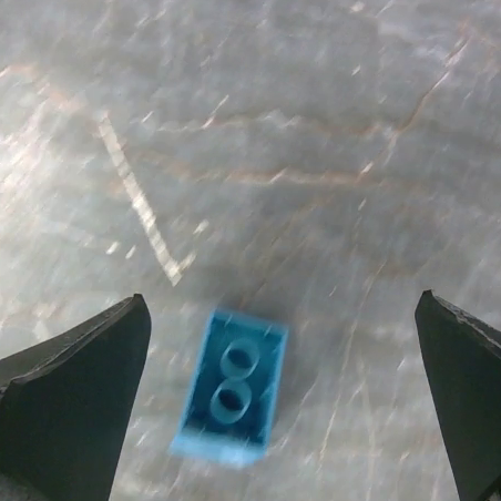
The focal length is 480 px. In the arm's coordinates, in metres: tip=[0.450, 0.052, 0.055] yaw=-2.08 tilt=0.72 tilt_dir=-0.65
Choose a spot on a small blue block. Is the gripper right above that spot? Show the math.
Small blue block: pixel (225, 427)
Where the gripper would land: (269, 275)
Error right in the image ≈ -0.018 m
Error up in the image ≈ -0.048 m
Image right, in the arm's axes = (cos(yaw), sin(yaw)) = (cos(-2.08), sin(-2.08)) = (-0.487, -0.873)
Image up, in the arm's axes = (-sin(yaw), cos(yaw)) = (0.873, -0.487)
Move = error right × image right + error up × image up = -0.018 × (-0.487, -0.873) + (-0.048) × (0.873, -0.487) = (-0.033, 0.039) m
New position = tip + move = (0.450, 0.052) + (-0.033, 0.039) = (0.417, 0.091) m
Distance to move = √((-0.033)² + 0.039²) = 0.051 m
Lined up (within 0.02 m)? 0.051 ≥ 0.02, so no
